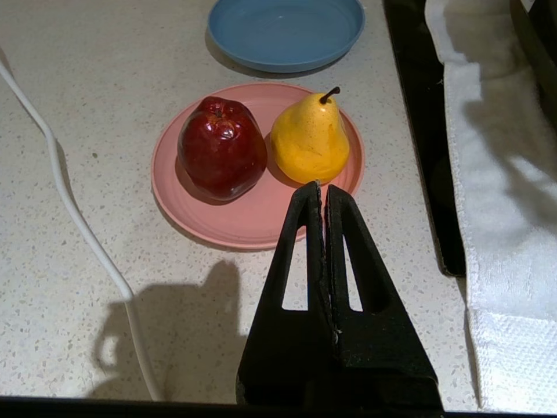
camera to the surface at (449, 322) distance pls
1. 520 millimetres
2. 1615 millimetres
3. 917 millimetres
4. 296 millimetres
4. 296 millimetres
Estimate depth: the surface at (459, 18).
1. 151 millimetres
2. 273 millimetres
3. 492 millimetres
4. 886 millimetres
3. 492 millimetres
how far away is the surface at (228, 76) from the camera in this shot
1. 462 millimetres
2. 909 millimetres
1. 462 millimetres
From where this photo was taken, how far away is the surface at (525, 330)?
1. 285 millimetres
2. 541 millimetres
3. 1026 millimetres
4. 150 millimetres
1. 285 millimetres
